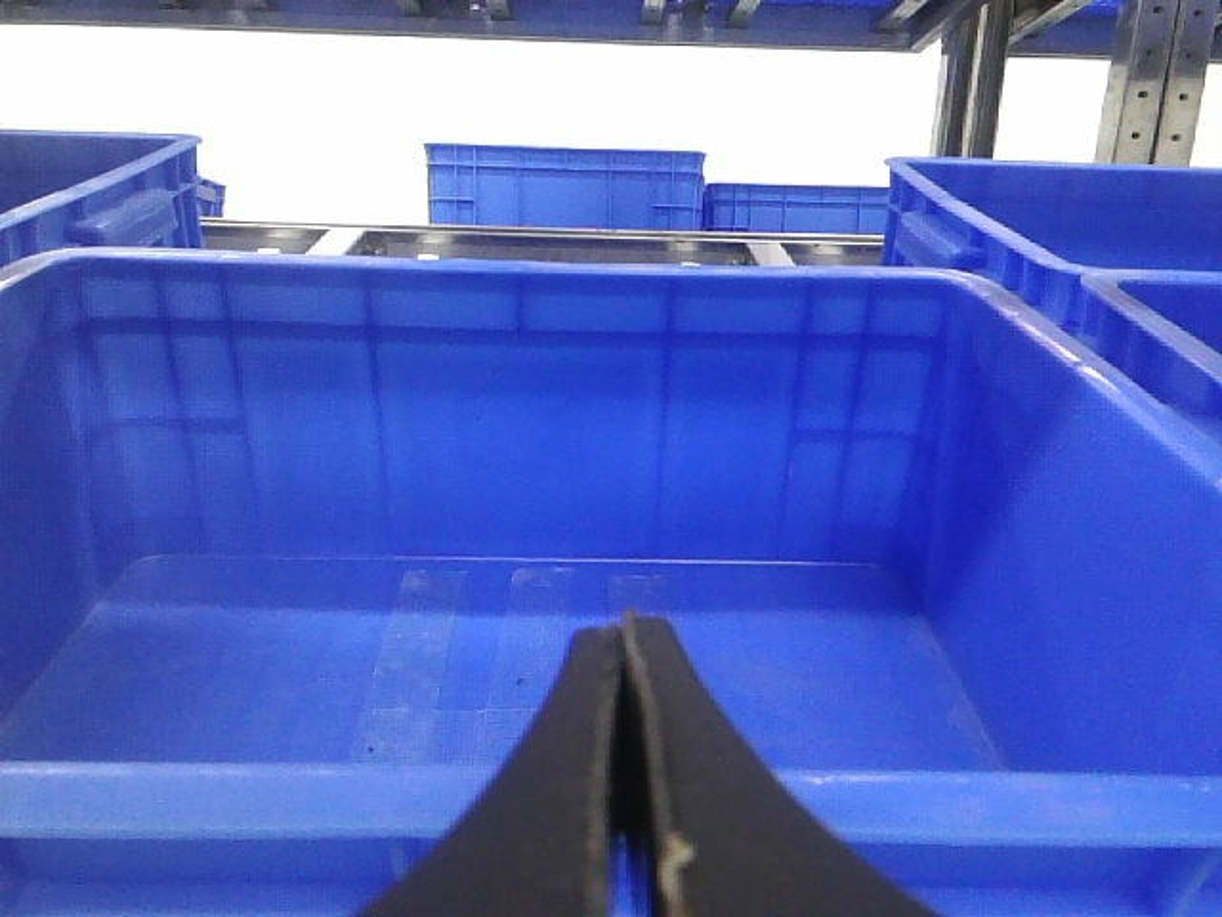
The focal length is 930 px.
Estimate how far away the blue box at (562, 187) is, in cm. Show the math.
Actual span ≈ 32.7 cm
Opposite edges: (431, 183), (702, 192)
Apparent span = √((702 - 431)² + (192 - 183)²) = 271 px
Depth = focal length · actual span / apparent span = 930 · 32.7 / 271 = 112.2 cm
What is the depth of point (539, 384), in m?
0.425
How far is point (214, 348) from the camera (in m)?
0.417
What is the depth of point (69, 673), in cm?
38.7
